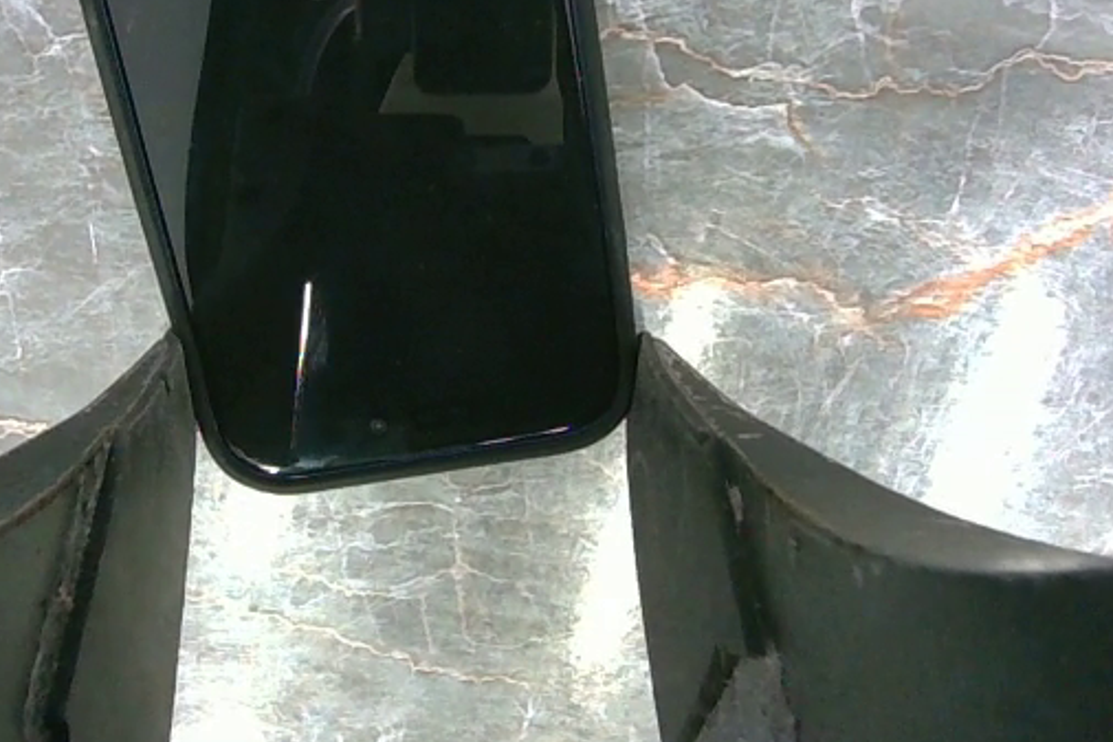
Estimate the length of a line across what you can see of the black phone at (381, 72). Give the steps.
Actual size: about 7.5 cm
Edge pixels: (112, 111), (597, 41)
Apparent size = sqrt((597 - 112)^2 + (111 - 41)^2) = 490 px
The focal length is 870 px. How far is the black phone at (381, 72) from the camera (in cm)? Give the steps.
Depth = focal length * actual size / apparent size = 870 * 7.5 / 490 = 13.3 cm
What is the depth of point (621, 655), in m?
0.17
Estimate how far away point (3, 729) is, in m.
0.07
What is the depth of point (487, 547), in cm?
16.4
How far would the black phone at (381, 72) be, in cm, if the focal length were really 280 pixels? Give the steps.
Depth = focal length * actual size / apparent size = 280 * 7.5 / 490 = 4.3 cm
